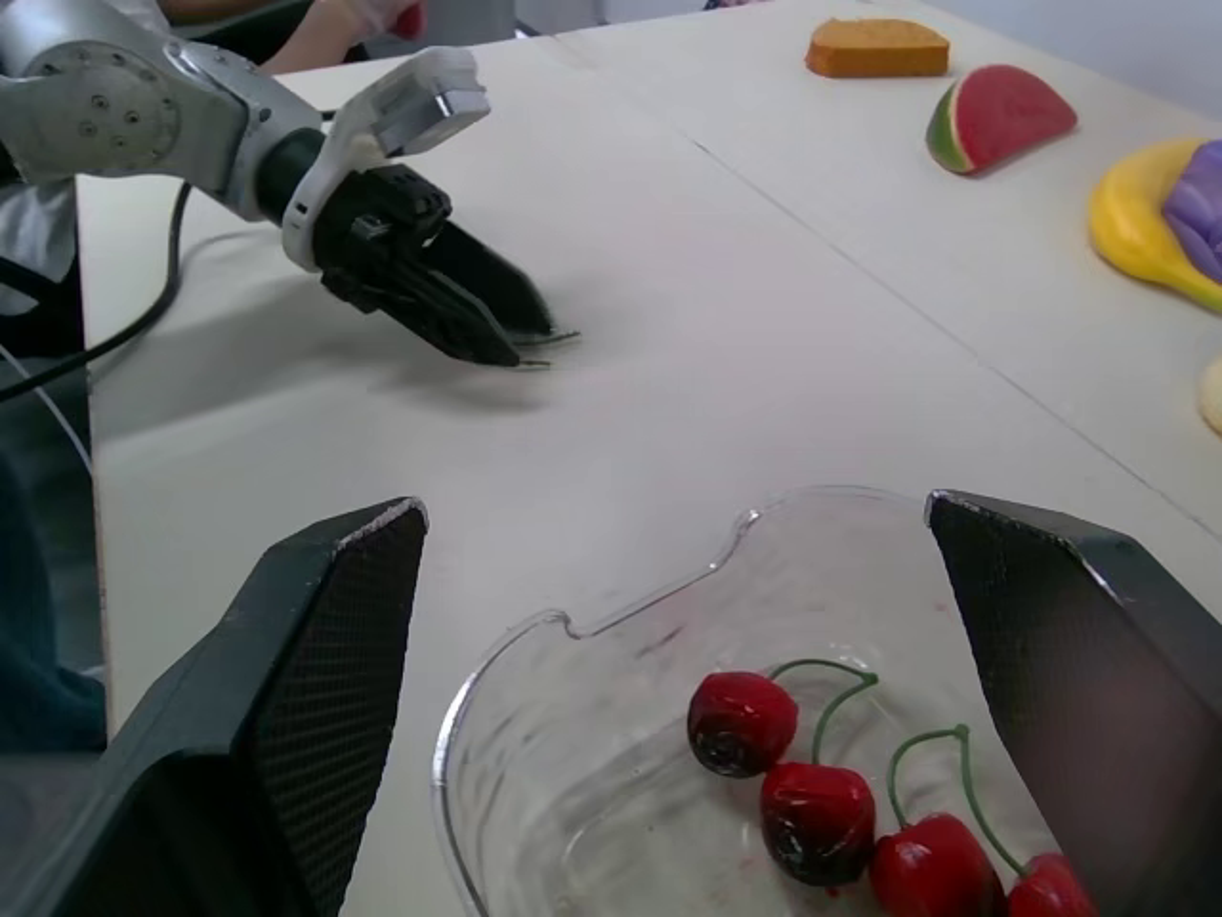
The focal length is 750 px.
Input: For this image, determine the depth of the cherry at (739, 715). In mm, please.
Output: 207 mm.
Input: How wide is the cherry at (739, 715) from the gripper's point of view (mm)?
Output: 30 mm.
